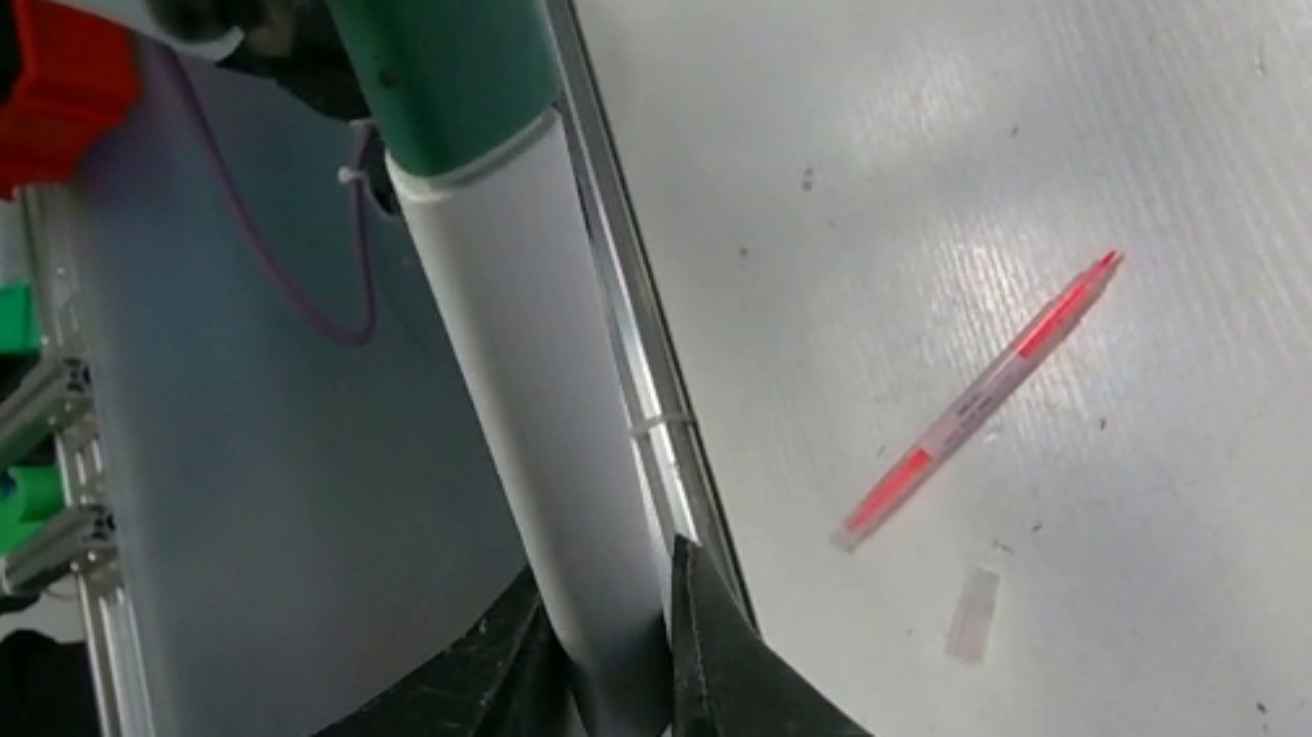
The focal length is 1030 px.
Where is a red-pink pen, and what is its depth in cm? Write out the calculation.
Location: (1042, 337)
Edge pixels: (840, 546), (1121, 253)
Apparent span = √((1121 - 840)² + (546 - 253)²) = 406 px
Actual span ≈ 14.8 cm
Depth = focal length · actual span / apparent span = 1030 · 14.8 / 406 = 37.5 cm
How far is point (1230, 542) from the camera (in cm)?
32.2
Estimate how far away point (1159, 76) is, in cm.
33.6
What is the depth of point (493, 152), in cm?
7.2
